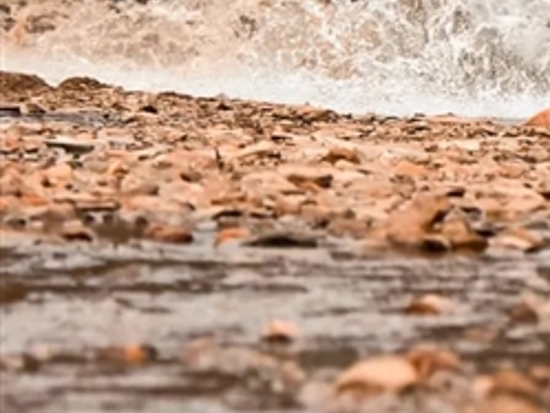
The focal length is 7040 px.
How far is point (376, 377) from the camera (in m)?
12.863
